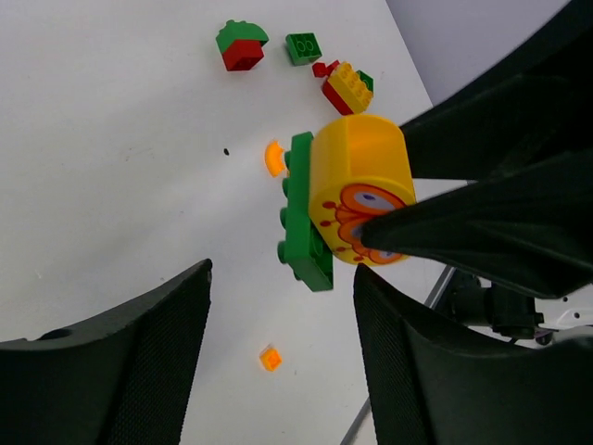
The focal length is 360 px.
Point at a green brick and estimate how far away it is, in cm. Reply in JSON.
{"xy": [304, 46], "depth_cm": 45.4}
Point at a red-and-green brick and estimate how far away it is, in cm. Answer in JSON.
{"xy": [243, 46], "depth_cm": 38.0}
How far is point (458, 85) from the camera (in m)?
0.68
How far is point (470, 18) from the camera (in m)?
0.61
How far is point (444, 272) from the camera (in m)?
0.62
